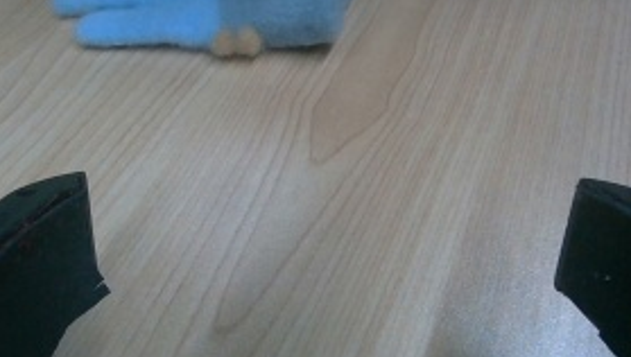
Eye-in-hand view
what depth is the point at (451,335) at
around 12.1 cm
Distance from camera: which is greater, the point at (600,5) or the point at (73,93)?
the point at (600,5)
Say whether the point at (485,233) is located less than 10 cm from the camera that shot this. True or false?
false
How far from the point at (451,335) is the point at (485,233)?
around 3.2 cm
